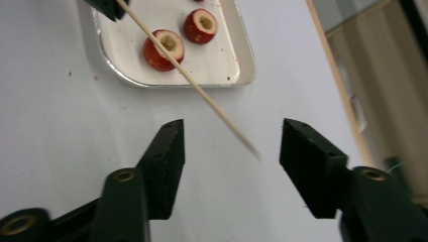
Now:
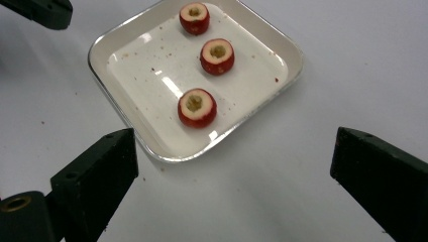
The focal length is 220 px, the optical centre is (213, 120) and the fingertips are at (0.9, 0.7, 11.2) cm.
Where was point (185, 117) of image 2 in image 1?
[153, 47]
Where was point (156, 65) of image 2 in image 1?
out of view
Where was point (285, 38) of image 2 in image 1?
[250, 55]
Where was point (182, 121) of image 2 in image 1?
[144, 50]
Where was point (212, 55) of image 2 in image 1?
[199, 22]
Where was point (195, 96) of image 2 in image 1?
[170, 39]
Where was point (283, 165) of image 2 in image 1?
[203, 139]
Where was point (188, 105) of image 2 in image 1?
[161, 41]
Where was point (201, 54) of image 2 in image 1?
[191, 13]
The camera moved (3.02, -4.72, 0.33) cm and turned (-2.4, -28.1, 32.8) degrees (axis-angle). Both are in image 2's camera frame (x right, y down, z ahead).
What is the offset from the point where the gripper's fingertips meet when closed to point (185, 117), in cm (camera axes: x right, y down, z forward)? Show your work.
In image 1: (153, 47)
Lens distortion: small
With the camera's turn undone = (153, 47) rotated by (2.4, 28.1, -32.8) degrees = (226, 54)
Parallax in y = 54 − 117 = -63 px
Pixels from centre = 54 − 120 = -66 px
Depth = (focal length × move down − pixels from centre × move ahead) / parallax = (220 × (-4.72) − (-66) × 0.33) / (-63) = (-1038.4 − (-21.78)) / (-63) = -1016.62 / (-63) = 16.1 cm
Right of the camera = (x − centre x) × depth / focal length = (185 − 213) × 16.1 / 220 = -2.0 cm
Down from the camera = (y − centre y) × depth / focal length = (117 − 120) × 16.1 / 220 = -0.2 cm
From the fingertips = (right, down, depth) − fingertips = (-2.0, -0.2, 16.1) − (0.9, 0.7, 11.2) = (-2.9, -0.9, 4.9) cm
Between the fingers? no
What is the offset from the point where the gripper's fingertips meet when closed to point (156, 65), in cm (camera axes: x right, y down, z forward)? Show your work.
In image 1: out of view, so can't triangulate
Depth by eye ≈ 20.6 cm
Right of the camera = (x − centre x) × depth / focal length = (156 − 213) × 20.6 / 220 = -5.3 cm
Down from the camera = (y − centre y) × depth / focal length = (65 − 120) × 20.6 / 220 = -5.2 cm
From the fingertips = (right, down, depth) − fingertips = (-5.3, -5.2, 20.6) − (0.9, 0.7, 11.2) = (-6.2, -5.9, 9.4) cm
Between the fingers? no
